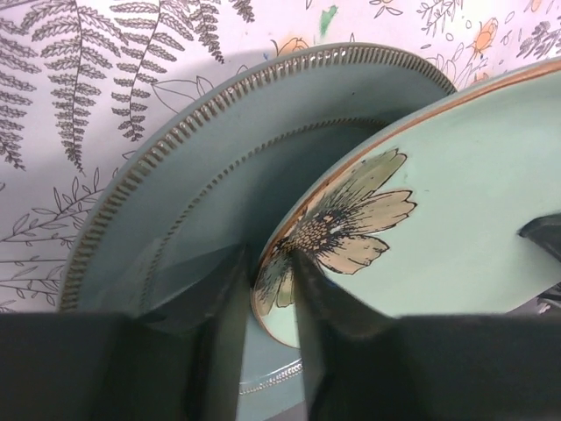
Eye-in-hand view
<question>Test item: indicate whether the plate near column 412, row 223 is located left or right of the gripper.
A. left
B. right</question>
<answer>B</answer>
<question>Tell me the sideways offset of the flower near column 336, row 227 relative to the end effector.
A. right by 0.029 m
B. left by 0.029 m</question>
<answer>A</answer>
